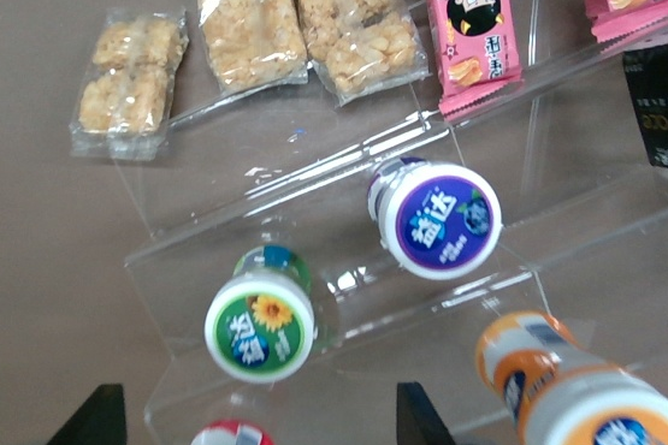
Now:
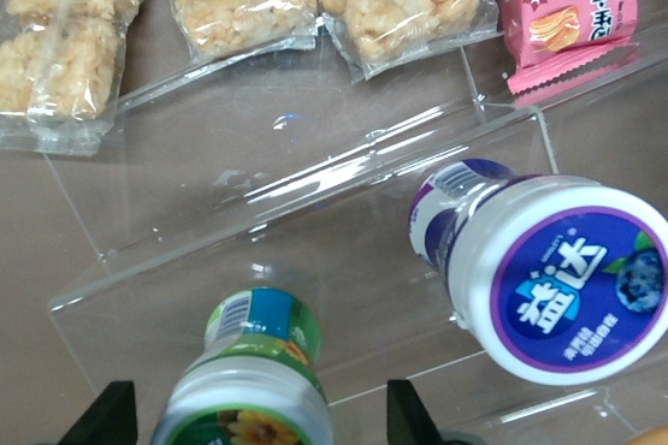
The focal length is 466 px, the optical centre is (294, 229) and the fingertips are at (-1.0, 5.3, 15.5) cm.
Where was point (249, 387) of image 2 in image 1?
[263, 282]
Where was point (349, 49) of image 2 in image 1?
[330, 85]
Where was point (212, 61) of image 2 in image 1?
[234, 94]
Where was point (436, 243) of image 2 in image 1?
[377, 206]
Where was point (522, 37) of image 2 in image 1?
[444, 77]
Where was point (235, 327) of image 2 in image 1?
[253, 262]
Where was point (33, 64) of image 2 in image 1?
[111, 97]
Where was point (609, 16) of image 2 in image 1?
[500, 63]
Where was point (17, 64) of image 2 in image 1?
[100, 97]
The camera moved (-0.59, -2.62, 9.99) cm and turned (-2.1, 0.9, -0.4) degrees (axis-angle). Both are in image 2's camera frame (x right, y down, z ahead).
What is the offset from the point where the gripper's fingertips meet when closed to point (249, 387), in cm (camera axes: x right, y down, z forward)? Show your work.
In image 1: (263, 282)
Lens distortion: small
With the camera's turn undone = (263, 282) rotated by (2.1, -0.9, 0.4) degrees = (255, 265)
Shift in y = 265 - 387 = -122 px
Pixels from centre = 265 - 229 = 36 px
Depth = (focal length * move down - pixels from centre * move ahead) / shift = (466 * (-2.62) - 36 * 9.99) / (-122) = (-1220.92 - 359.64) / (-122) = -1580.56 / (-122) = 13.0 cm
Right of the camera = (x - centre x) * depth / focal length = (249 - 294) * 13.0 / 466 = -1.3 cm
Down from the camera = (y - centre y) * depth / focal length = (387 - 229) * 13.0 / 466 = 4.4 cm
From the fingertips = (right, down, depth) - fingertips = (-1.3, 4.4, 13.0) - (-1.0, 5.3, 15.5) = (-0.3, -0.9, -2.5) cm
Between the fingers? maybe
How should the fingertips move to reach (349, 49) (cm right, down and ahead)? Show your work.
In image 1: (330, 85)
Lens distortion: small
With the camera's turn undone = (330, 85) rotated by (2.1, -0.9, 0.4) degrees = (324, 66)
Shift in x = 324 - 349 = -25 px
Pixels from centre = 324 - 294 = 30 px
Depth = (focal length * move right - pixels from centre * move ahead) / shift = (466 * (-0.59) - 30 * 9.99) / (-25) = (-274.94 - 299.7) / (-25) = -574.64 / (-25) = 23.0 cm
Right of the camera = (x - centre x) * depth / focal length = (349 - 294) * 23.0 / 466 = 2.7 cm
Down from the camera = (y - centre y) * depth / focal length = (49 - 229) * 23.0 / 466 = -8.9 cm
From the fingertips = (right, down, depth) - fingertips = (2.7, -8.9, 23.0) - (-1.0, 5.3, 15.5) = (3.7, -14.2, 7.5) cm
Between the fingers? no
